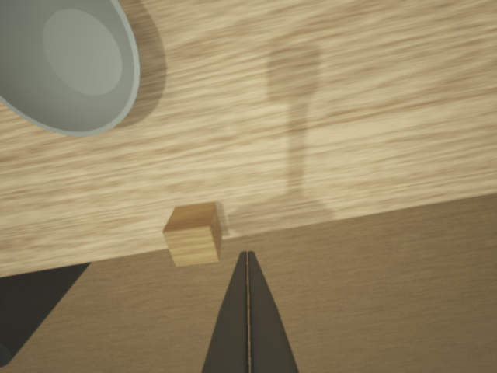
Input: Which side would I find the block @ (194,234) on relative to my fingers, left or right?
Output: Looks like left.
Input: From the end effector's own viewpoint, up or down to point at the bowl @ (68,64)?
Output: Looks like up.
Input: gap between jaw tips and point (195,214)?
Output: Point (195,214) is 5.9 cm away.
Input: Does the bowl @ (68,64) lie left or right of the jaws?
Output: I'm going with left.
Input: so is point (442,116) left of the tool tip or what
Write 1 for yes and 0 for no.
Output: 0
Input: What tool-frame translation puts the tip on point (495,12)?
Output: 16.6 cm to the right, 15.4 cm up and 5.9 cm forward, relative to the hand.
Input: My hand camera: how far up or down to the block @ (194,234) from my aim?
Output: It's 0.5 cm up.
Input: What vertical correction in the tool frame aligns the tool tip with point (442,116)?
Output: Roughly 8.8 cm up.
